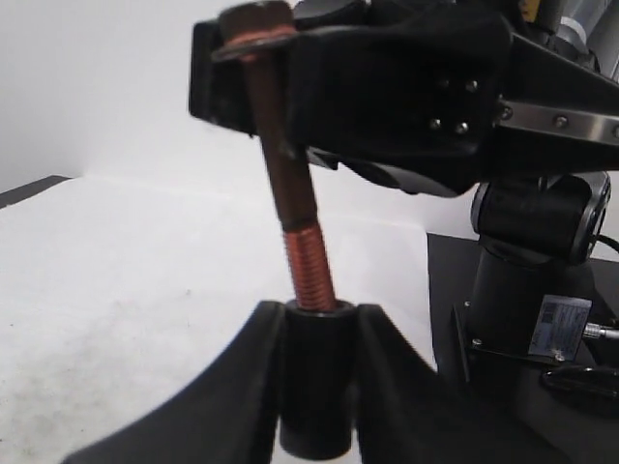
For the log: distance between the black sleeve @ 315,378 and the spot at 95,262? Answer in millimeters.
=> 522
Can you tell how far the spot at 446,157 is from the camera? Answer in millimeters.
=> 133
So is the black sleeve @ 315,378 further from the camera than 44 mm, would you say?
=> yes
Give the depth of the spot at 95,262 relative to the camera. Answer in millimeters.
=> 560
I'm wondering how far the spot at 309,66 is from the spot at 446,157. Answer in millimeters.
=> 56
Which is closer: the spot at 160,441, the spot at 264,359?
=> spot at 160,441
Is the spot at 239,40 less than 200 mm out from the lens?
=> yes
